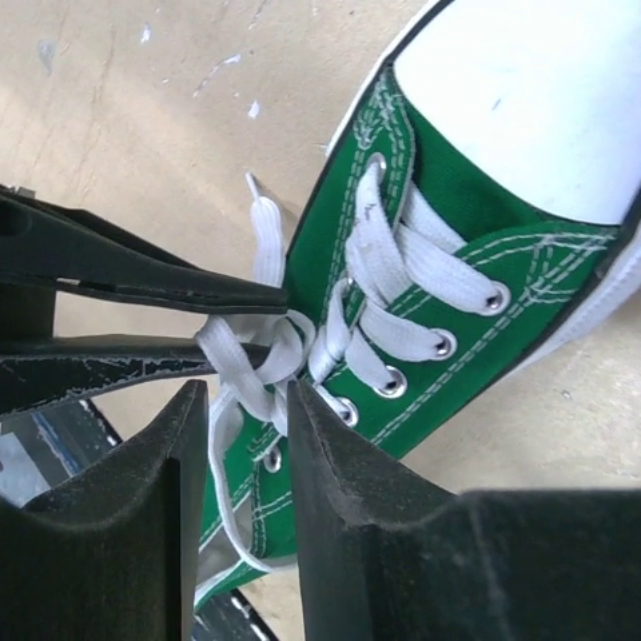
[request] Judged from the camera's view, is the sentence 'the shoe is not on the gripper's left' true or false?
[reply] true
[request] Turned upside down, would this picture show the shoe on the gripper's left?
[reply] yes
